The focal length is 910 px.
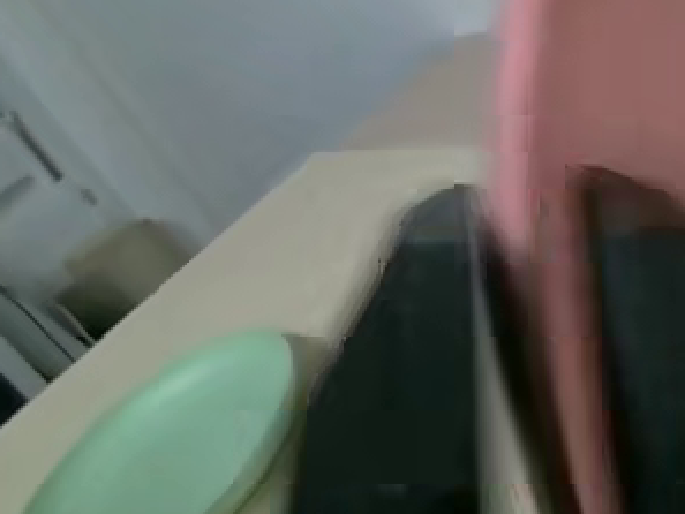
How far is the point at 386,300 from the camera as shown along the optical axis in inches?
2.81

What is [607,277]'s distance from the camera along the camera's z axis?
0.236 ft

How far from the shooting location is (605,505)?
0.07 meters

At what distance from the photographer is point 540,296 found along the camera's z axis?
3.15 inches

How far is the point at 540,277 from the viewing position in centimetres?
8.1

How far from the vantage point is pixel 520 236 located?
81 millimetres

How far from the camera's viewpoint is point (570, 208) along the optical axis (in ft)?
0.27

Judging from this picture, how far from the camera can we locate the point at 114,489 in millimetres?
601
